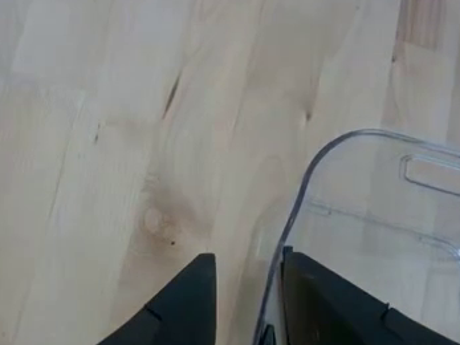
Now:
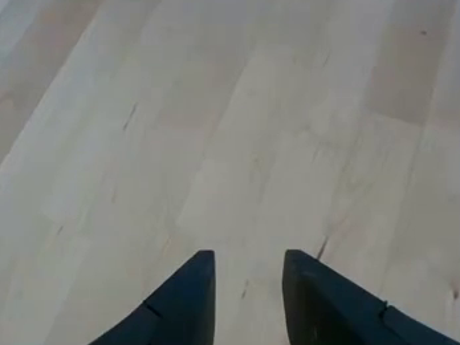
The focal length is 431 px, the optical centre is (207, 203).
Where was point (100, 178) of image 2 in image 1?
out of view
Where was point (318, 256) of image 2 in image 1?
[173, 90]
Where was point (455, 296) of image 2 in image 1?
[308, 117]
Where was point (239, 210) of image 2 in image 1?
[83, 47]
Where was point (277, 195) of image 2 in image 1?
[125, 28]
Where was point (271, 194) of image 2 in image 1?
[117, 27]
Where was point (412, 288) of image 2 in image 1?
[268, 114]
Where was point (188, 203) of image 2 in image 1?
[23, 44]
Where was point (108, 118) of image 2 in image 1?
out of view
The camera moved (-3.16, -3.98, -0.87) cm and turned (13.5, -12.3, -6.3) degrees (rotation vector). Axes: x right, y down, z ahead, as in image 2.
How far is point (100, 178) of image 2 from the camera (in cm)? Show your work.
In image 1: out of view, so can't triangulate
Depth by eye ≈ 31.3 cm
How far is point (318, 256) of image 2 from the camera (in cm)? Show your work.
In image 1: (173, 90)
Lens distortion: small
Corrected for the turn = (173, 90) rotated by (-13.5, 12.3, 6.3) degrees = (273, 196)
Shift in y = 196 - 256 = -60 px
Pixels from centre = 196 - 203 = -7 px
Depth = (focal length · move down - pixels from centre · move ahead) / shift = (431 · (-3.98) - (-7) · (-0.87)) / (-60) = (-1715.38 - 6.09) / (-60) = -1721.47 / (-60) = 28.7 cm
